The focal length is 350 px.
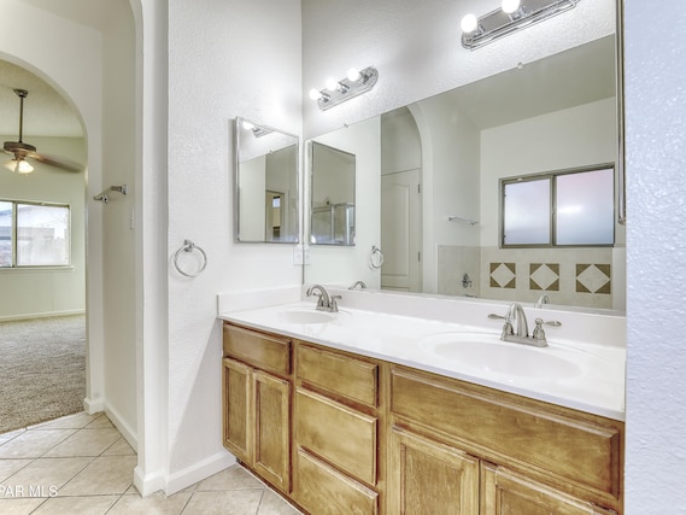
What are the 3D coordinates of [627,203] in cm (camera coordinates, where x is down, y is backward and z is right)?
(-8, -53, 45)

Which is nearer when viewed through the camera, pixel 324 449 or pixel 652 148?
pixel 652 148

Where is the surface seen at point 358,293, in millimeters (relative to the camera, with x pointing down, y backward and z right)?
(201, -1954, 91)

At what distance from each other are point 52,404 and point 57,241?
4397mm

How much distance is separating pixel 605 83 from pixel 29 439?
134 inches

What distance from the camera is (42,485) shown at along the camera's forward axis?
1.76 meters

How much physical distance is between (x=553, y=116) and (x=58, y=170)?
6.68m

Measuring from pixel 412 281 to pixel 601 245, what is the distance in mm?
814

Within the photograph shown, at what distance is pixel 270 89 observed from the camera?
2101 millimetres

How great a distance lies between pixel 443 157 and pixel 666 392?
135cm

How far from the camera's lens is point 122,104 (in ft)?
7.09

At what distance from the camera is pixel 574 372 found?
99 cm

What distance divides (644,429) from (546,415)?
296 millimetres

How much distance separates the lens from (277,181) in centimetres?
216

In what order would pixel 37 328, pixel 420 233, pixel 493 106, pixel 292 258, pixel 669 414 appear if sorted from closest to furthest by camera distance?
pixel 669 414, pixel 493 106, pixel 420 233, pixel 292 258, pixel 37 328

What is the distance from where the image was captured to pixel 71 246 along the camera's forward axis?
19.9ft

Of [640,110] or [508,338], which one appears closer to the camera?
[640,110]

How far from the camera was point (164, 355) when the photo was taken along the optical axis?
66.5 inches

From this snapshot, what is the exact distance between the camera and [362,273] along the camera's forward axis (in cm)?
203

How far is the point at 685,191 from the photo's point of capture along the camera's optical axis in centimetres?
48

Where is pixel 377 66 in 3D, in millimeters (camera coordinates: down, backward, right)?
(-1020, -1878, 191)

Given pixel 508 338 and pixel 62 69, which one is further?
pixel 62 69

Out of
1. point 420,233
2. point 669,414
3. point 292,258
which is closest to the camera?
point 669,414
